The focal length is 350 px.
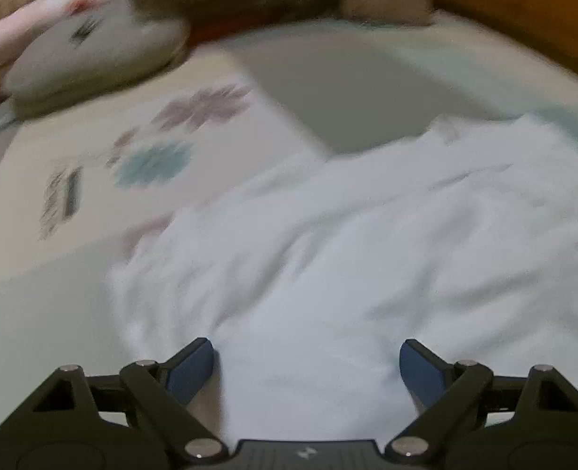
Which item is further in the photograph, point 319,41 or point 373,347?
point 319,41

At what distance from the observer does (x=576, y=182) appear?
22.6 centimetres

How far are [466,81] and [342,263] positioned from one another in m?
0.383

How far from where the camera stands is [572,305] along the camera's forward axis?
6.02 inches

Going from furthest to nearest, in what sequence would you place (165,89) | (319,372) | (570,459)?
1. (165,89)
2. (319,372)
3. (570,459)

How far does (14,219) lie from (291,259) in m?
0.267

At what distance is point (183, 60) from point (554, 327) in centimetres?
56.2

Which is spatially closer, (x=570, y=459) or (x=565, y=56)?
(x=570, y=459)

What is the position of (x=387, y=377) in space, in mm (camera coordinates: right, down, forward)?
(43, 62, 139)

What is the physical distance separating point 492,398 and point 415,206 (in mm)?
137

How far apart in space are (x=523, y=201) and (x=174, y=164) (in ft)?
0.905

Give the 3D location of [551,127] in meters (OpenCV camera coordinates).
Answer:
(0.271, -0.120, 0.278)

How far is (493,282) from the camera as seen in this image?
0.539 feet

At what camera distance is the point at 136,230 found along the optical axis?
23.0 cm

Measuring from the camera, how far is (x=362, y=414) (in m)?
0.130

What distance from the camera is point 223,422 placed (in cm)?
13.4

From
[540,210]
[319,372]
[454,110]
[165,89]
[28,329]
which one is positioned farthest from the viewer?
[165,89]

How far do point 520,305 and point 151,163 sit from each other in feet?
0.971

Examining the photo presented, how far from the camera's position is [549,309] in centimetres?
15.3

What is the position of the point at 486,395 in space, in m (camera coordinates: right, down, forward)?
(0.057, 0.045, 0.081)

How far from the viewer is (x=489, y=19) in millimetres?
705

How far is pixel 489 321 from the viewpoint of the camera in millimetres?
151

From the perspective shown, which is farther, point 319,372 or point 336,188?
point 336,188
